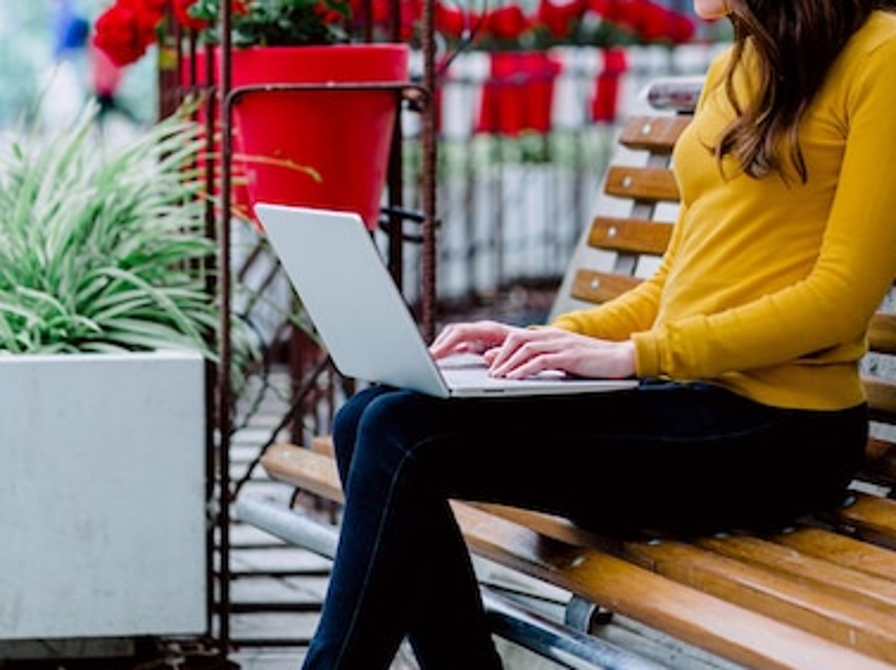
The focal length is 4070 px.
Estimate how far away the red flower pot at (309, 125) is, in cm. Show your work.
Opposite edges: (369, 43), (369, 229)
Physical size ≈ 30.1 cm
Size in the image = 229 − 43 = 186 px
Depth = focal length × physical size ÷ size in the image = 4070 × 30.1 ÷ 186 = 658.6 cm
